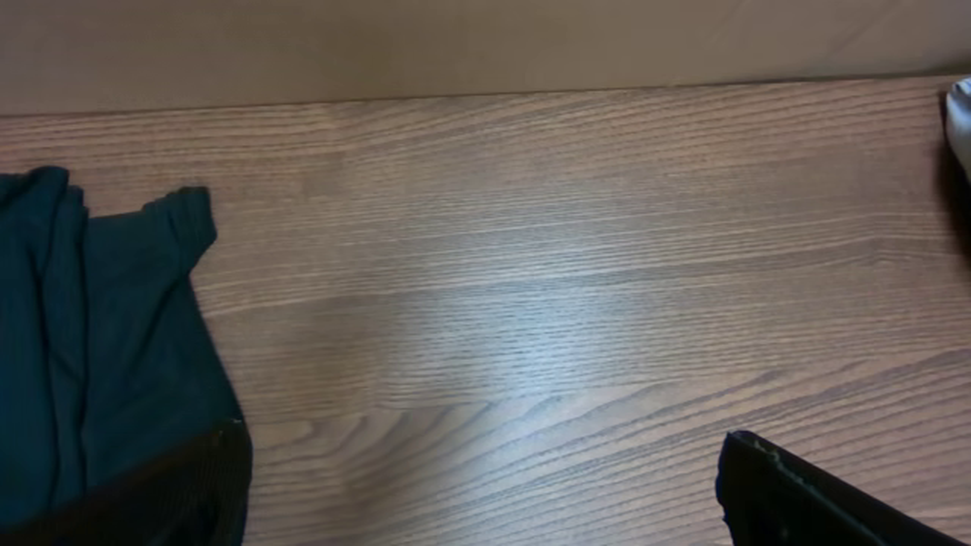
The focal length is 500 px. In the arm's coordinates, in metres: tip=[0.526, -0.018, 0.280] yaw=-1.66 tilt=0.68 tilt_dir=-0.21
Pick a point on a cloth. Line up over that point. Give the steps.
Cloth: at (116, 387)
Where the gripper would land: (446, 399)
Error right in the image ≈ -0.232 m
Error up in the image ≈ 0.006 m
Image right, in the arm's axes = (cos(yaw), sin(yaw)) = (cos(-1.66), sin(-1.66)) = (-0.089, -0.996)
Image up, in the arm's axes = (-sin(yaw), cos(yaw)) = (0.996, -0.089)
Move = error right × image right + error up × image up = -0.232 × (-0.089, -0.996) + 0.006 × (0.996, -0.089) = (0.027, 0.231) m
Target = tip + move = (0.526, -0.018) + (0.027, 0.231) = (0.553, 0.213) m
Length of the move = √(0.027² + 0.231²) = 0.233 m
Lined up before the move (within 0.02 m)? 0.233 ≥ 0.02, so no
